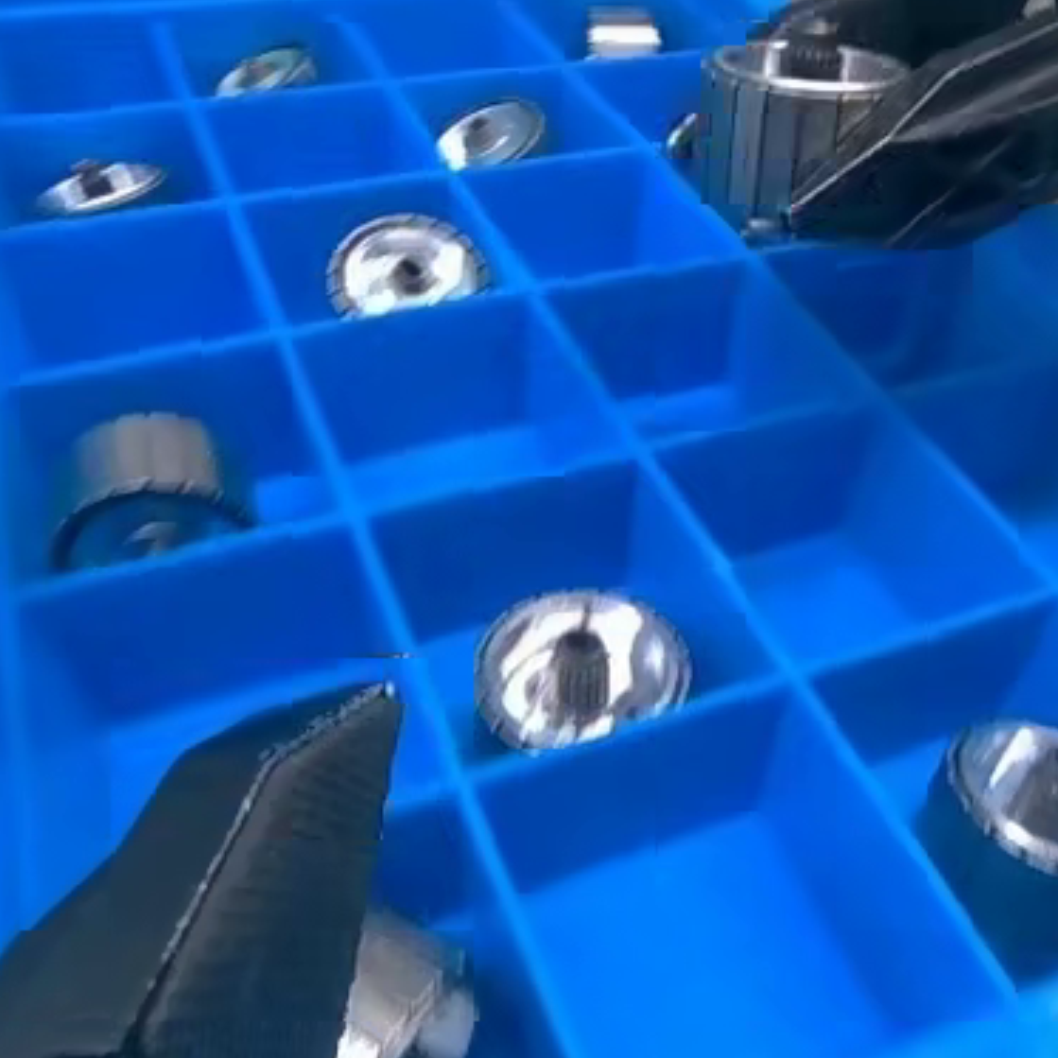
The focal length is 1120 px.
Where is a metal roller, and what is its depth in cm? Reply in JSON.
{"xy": [778, 103], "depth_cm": 18.2}
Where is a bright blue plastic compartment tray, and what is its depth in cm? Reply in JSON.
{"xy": [923, 492], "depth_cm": 22.2}
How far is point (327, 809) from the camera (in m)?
0.086
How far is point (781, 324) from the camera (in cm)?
25.1
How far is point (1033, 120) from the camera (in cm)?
17.3
